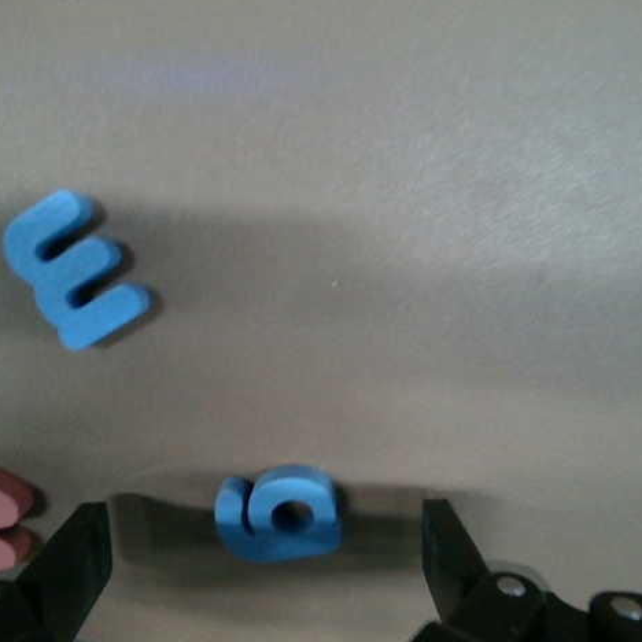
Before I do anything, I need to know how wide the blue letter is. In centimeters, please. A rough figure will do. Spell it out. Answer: Three centimetres.
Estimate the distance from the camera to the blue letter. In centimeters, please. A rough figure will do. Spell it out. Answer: Fifteen centimetres.
